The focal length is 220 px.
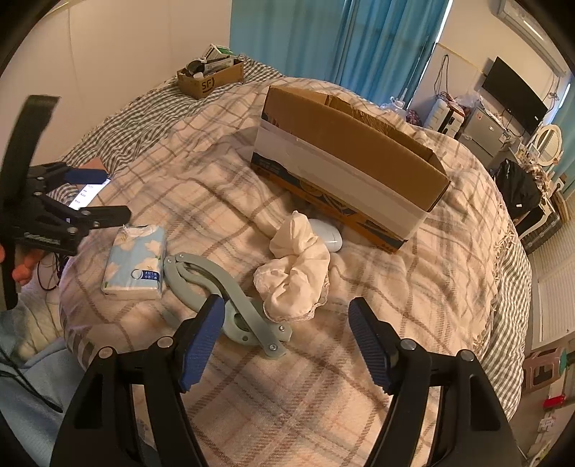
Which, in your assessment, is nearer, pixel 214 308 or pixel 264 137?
pixel 214 308

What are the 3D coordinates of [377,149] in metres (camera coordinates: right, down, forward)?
(0.085, -0.085, 0.183)

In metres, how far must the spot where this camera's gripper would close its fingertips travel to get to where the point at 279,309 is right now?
0.031

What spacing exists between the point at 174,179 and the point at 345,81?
251.3cm

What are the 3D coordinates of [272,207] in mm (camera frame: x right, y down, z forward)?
(-17, -38, 260)

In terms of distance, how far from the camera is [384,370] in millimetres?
65

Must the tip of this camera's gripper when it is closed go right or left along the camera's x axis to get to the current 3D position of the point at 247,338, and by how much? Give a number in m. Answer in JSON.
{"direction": "left", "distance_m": 0.029}

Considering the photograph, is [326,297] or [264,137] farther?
[264,137]

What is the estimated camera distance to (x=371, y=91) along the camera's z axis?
187.4 cm

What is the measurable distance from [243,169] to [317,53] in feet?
6.731

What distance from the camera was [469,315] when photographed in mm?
202

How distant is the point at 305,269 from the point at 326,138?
12.9 centimetres

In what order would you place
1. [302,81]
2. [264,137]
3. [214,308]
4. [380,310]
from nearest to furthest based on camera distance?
[214,308]
[380,310]
[264,137]
[302,81]

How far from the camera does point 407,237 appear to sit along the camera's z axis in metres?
0.216

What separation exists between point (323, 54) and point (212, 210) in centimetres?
224.6

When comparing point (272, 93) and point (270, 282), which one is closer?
point (270, 282)

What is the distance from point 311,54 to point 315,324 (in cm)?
211.3

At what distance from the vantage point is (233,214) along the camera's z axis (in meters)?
0.234

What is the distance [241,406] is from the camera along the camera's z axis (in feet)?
0.347

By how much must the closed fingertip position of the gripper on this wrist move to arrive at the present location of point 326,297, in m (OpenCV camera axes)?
(0.031, 0.010, 0.043)

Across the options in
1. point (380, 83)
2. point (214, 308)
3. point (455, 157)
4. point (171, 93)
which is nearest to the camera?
point (214, 308)

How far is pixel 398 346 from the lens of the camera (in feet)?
0.233

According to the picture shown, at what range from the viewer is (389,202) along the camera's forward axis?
0.672ft

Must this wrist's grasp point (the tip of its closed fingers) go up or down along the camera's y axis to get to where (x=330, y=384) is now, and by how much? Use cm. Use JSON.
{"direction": "down", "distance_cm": 5.9}

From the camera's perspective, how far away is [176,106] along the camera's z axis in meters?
0.547

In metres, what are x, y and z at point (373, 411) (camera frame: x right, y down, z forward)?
(0.060, 0.119, 0.111)

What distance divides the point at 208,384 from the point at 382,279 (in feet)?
0.569
